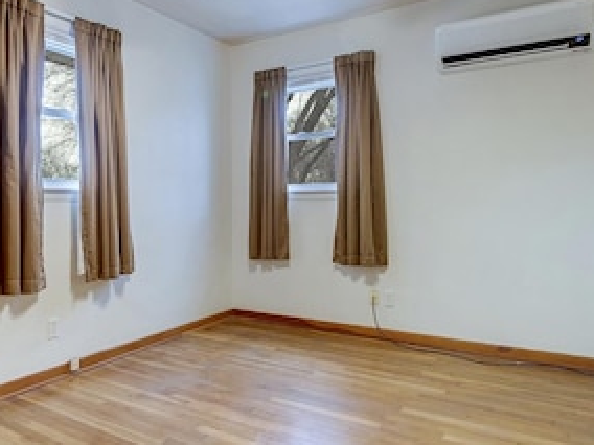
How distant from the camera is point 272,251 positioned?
4.25m

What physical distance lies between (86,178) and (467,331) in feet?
9.47

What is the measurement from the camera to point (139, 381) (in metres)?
2.87

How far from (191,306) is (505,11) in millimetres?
3248

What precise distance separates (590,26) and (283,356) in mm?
2899

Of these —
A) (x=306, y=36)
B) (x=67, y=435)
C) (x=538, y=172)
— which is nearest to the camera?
(x=67, y=435)

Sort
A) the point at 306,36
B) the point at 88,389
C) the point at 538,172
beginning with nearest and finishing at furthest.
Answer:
the point at 88,389
the point at 538,172
the point at 306,36

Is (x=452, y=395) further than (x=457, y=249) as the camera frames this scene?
No

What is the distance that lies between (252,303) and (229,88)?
2.08 metres

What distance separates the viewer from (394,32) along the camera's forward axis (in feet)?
12.5

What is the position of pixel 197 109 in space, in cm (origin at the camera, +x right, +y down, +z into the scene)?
(-92, -101, 407)

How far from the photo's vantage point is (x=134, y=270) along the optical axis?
11.2 feet

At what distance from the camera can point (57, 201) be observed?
2.85m

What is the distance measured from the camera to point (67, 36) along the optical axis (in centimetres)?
286

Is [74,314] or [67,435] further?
[74,314]

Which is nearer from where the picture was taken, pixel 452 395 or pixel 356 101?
pixel 452 395

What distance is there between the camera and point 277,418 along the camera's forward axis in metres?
2.46

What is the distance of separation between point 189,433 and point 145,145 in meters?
2.16

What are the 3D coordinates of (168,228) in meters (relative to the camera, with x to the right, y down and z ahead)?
(-1.09, 0.04, 3.77)

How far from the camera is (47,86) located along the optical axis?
2.84m

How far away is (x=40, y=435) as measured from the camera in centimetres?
214

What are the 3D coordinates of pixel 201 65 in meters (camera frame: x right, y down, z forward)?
(-0.90, -1.42, 4.11)

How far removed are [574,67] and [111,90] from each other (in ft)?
10.1
